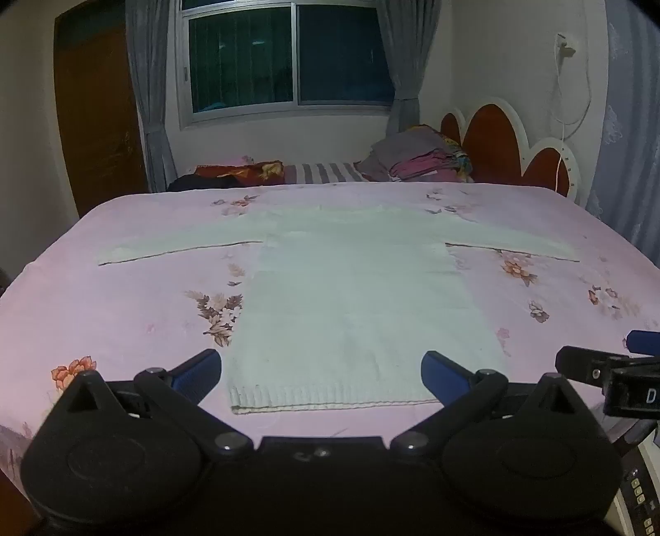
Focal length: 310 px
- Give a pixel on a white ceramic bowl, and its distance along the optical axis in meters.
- I don't see any white ceramic bowl in this image.
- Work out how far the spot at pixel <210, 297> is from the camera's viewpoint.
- 0.481 metres or so.
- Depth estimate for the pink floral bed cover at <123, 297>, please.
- Roughly 0.473 metres.
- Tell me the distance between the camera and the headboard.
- 1.532 metres from the camera.
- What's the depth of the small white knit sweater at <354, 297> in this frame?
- The depth is 0.481 metres.
